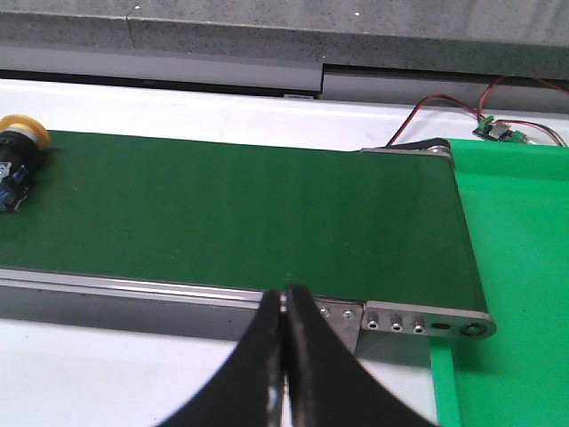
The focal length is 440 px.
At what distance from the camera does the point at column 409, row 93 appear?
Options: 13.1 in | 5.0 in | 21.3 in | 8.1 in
21.3 in
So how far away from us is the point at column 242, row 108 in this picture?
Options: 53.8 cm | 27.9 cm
53.8 cm
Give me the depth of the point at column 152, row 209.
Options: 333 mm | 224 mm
333 mm
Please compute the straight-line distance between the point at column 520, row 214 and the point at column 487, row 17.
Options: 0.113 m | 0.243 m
0.243 m
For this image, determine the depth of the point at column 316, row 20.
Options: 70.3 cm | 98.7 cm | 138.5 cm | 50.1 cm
50.1 cm
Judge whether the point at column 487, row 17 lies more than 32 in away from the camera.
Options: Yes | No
No
